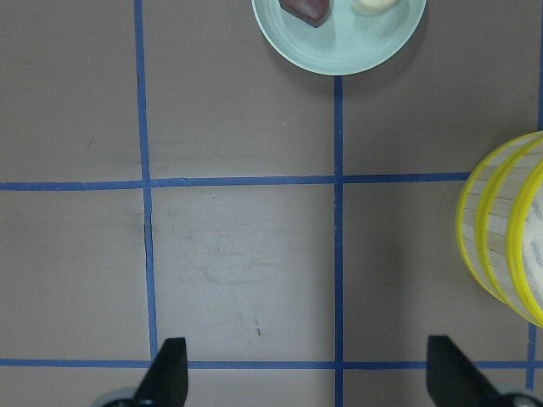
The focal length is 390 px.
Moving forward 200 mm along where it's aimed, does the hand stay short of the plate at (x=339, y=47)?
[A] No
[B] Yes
B
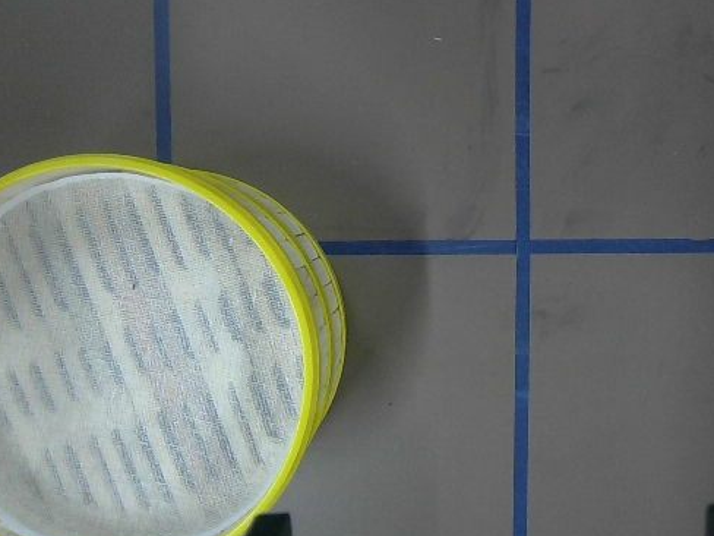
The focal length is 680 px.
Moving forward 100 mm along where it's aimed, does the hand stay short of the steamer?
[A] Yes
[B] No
A
